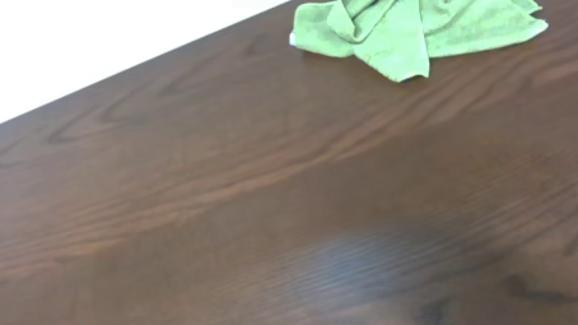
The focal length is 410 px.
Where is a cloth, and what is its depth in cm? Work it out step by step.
Pixel: (396, 26)
Opposite edges: (292, 34), (537, 34)
Span in the image = 537 - 292 = 245 px
Actual span ≈ 29.0 cm
Depth = focal length × actual span / span in the image = 410 × 29.0 / 245 = 48.5 cm
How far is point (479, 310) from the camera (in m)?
0.325
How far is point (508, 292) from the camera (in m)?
0.326
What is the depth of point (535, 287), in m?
0.322
